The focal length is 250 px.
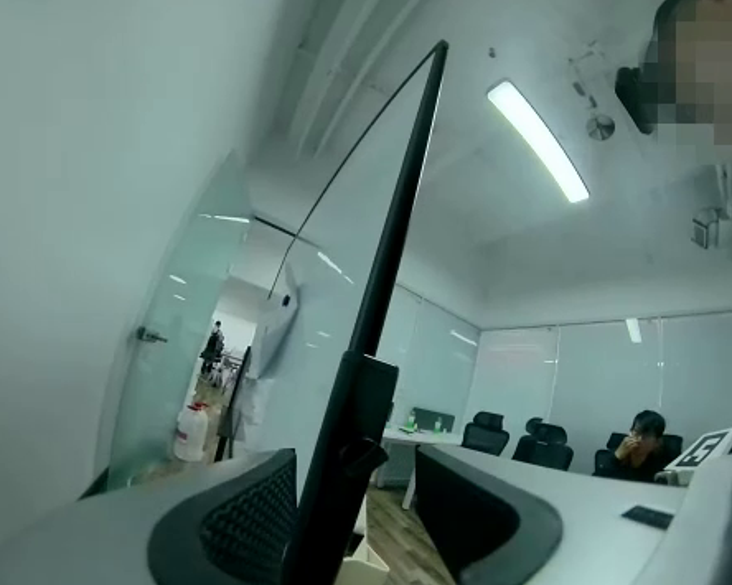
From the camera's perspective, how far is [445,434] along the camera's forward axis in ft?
8.22

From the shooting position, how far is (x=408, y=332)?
9.034ft

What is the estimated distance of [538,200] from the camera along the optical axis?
97.49 inches

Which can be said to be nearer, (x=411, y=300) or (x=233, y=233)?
(x=233, y=233)

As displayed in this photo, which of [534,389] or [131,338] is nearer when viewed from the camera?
[131,338]

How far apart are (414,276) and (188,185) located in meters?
2.35

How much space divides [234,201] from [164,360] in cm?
128.7

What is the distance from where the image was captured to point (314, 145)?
247.8cm

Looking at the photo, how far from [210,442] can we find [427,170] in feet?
12.10

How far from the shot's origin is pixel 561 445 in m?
1.39

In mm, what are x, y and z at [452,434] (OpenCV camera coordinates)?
(1068, 1679, 2617)

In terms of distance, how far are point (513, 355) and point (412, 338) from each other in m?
1.28

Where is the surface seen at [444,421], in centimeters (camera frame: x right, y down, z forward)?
(96.1, 152.0, 267.2)

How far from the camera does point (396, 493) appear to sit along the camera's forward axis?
2.10m

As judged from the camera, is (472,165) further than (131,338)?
Yes

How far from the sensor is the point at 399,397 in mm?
2531

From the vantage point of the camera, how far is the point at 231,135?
144.0 centimetres
